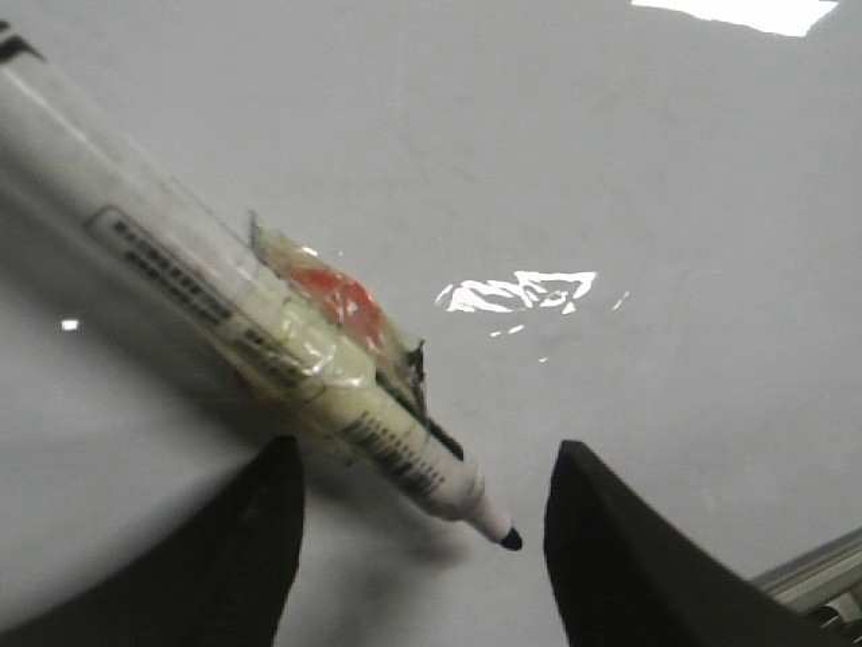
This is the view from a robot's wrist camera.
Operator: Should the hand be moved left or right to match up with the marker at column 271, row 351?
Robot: left
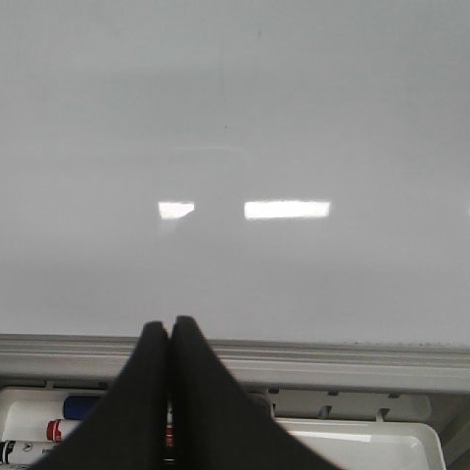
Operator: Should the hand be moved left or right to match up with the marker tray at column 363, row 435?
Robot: right
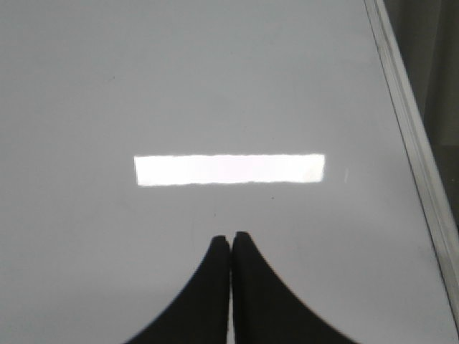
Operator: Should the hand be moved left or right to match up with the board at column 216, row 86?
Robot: left
